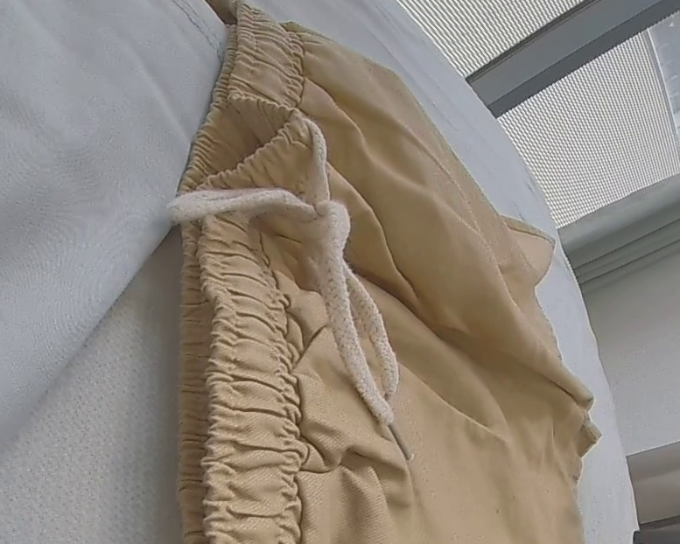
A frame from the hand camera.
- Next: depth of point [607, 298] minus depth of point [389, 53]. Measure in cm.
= 144.1
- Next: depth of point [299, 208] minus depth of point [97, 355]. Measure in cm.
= 3.3
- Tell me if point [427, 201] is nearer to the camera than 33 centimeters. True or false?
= True
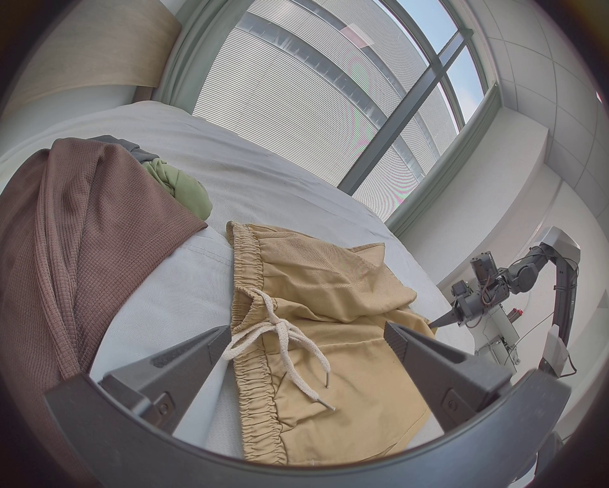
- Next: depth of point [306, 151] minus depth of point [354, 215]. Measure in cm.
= 34.4
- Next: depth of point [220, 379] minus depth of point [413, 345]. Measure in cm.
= 3.6
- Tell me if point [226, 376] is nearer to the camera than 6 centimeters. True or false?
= False
